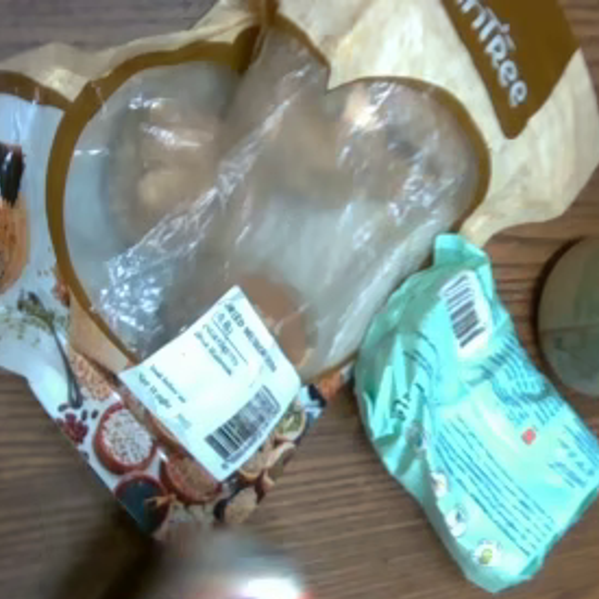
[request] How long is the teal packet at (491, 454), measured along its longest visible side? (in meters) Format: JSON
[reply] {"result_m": 0.112}
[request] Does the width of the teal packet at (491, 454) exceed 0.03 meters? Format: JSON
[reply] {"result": true}
